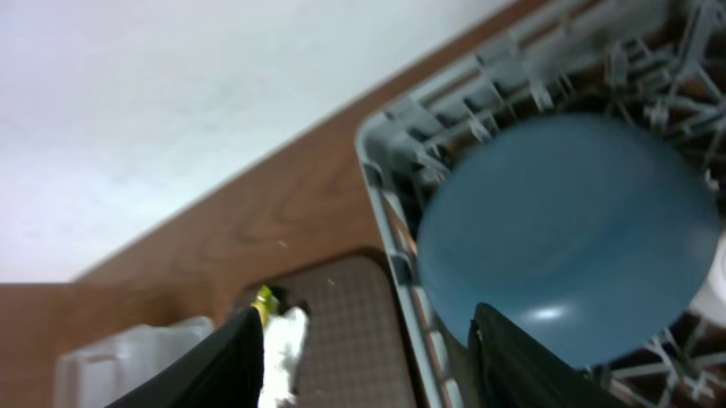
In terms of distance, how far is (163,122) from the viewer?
0.462 metres

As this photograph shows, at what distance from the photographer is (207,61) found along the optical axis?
0.385 meters

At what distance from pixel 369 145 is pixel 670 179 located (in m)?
0.237

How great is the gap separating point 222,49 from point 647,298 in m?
0.407

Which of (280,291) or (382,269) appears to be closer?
(382,269)

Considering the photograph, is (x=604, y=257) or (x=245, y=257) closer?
(x=604, y=257)

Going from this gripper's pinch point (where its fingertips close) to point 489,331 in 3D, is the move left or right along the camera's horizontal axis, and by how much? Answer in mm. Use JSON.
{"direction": "right", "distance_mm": 28}

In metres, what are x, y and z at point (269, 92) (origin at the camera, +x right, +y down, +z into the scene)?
(-0.111, -0.135, 0.451)

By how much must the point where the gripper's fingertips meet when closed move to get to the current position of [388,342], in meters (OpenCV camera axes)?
(0.033, 0.125, 0.323)

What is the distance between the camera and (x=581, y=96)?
1.111 feet

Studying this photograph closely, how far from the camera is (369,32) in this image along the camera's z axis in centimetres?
39.7

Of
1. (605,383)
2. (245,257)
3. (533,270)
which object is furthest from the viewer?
(245,257)

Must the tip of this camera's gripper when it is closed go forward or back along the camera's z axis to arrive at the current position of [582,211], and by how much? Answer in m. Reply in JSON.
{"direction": "forward", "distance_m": 0.128}

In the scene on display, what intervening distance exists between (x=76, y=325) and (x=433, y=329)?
39.94 inches

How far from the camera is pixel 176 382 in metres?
0.060

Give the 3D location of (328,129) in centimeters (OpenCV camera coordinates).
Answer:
(-4.5, -10.4, 52.6)

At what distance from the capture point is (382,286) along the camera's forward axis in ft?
1.423

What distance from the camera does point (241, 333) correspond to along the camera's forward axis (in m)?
0.082

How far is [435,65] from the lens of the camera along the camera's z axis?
1.453ft

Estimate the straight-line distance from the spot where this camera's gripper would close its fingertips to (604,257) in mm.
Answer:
185

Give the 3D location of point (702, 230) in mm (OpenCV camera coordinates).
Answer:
(191, 16, 203)

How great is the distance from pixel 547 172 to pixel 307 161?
36.3 centimetres

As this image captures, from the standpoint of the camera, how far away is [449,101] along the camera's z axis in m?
0.361

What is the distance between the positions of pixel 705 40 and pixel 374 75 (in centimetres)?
30.8

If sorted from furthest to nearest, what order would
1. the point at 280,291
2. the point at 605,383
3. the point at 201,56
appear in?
the point at 280,291 > the point at 201,56 > the point at 605,383

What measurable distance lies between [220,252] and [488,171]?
499mm

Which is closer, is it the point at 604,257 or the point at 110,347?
the point at 604,257
